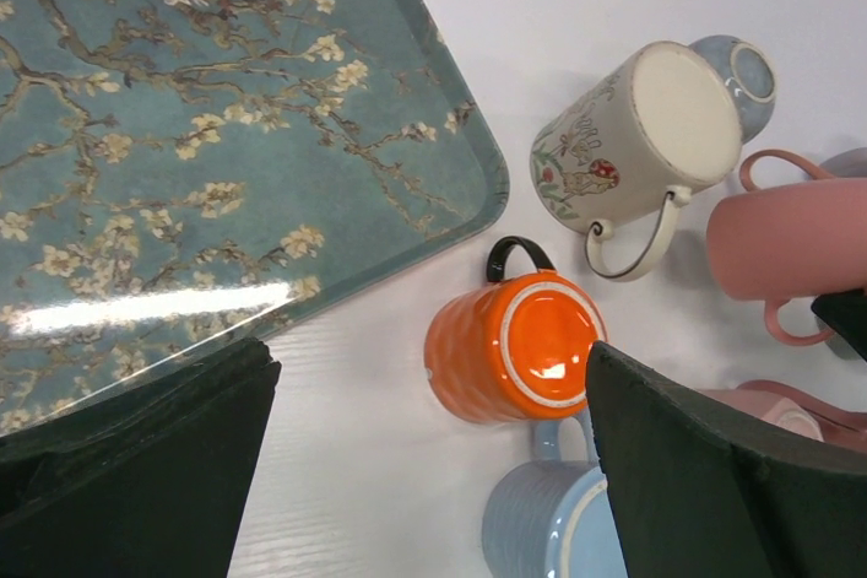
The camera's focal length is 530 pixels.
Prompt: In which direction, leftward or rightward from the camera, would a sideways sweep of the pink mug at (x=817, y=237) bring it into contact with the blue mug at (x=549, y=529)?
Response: leftward

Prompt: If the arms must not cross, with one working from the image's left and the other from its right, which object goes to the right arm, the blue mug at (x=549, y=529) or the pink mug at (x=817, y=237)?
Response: the pink mug

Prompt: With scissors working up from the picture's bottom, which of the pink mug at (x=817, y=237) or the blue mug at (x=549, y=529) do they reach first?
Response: the blue mug

